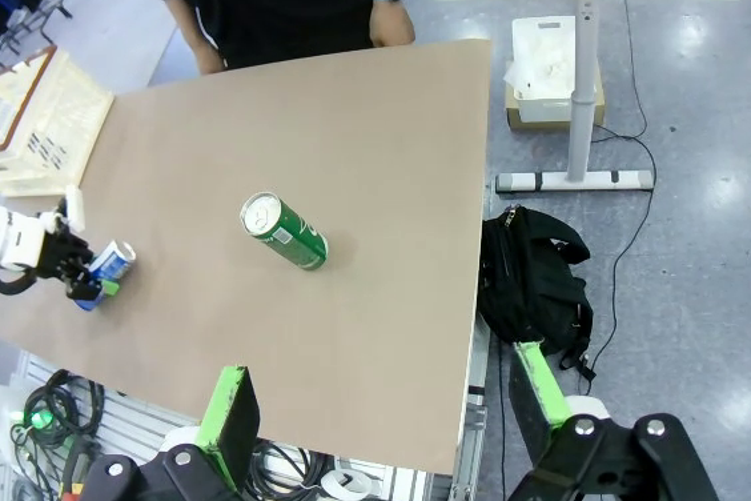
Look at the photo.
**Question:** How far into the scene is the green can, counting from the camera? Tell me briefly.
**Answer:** Around 0.527 metres.

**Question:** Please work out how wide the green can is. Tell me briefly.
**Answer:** Just about 0.050 metres.

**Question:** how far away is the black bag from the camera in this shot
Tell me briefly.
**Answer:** About 1.044 metres.

